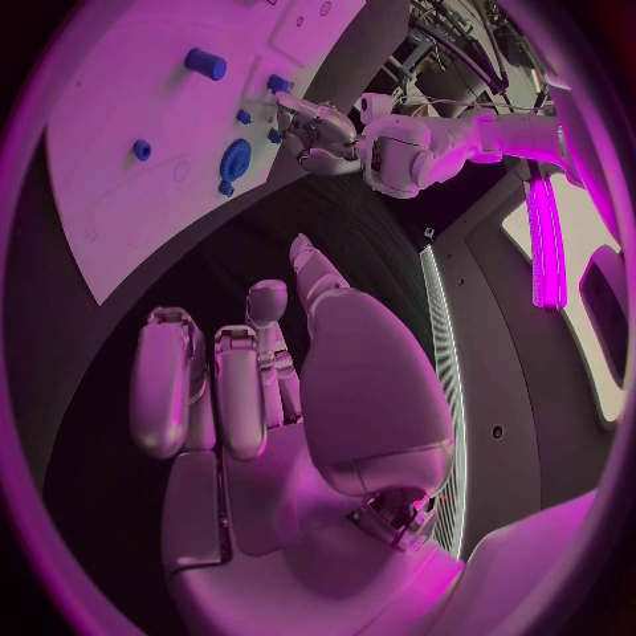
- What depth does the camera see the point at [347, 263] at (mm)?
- 1190 mm
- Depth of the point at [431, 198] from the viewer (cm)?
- 204.0 cm
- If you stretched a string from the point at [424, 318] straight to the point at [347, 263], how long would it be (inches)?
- 43.9 in
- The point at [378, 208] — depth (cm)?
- 207.8 cm
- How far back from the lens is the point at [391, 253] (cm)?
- 174.2 cm
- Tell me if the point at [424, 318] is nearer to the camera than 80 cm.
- no
